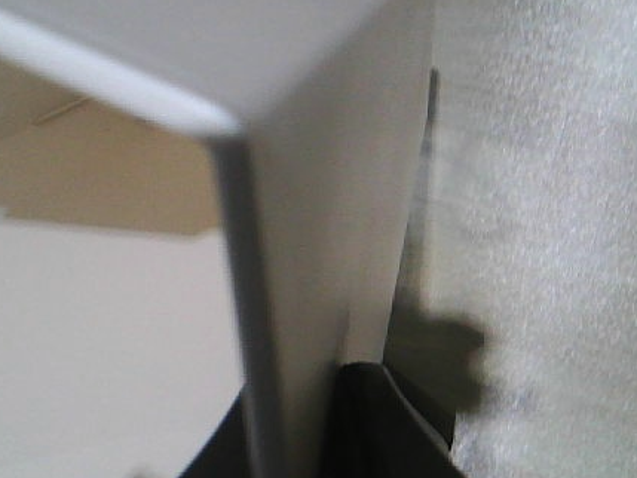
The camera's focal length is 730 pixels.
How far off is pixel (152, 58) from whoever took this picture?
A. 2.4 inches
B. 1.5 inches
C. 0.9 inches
A.
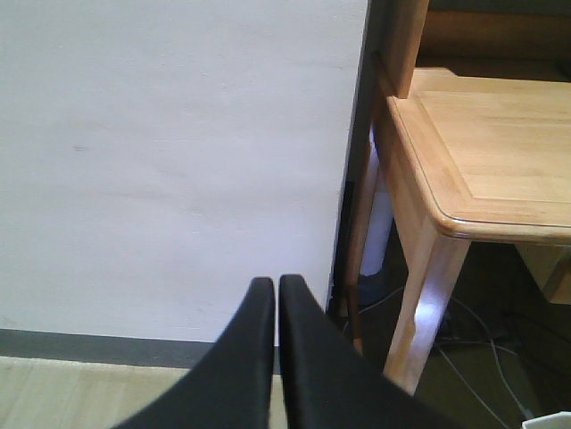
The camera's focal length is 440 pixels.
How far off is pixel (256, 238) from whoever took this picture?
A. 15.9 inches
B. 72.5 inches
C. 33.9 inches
C.
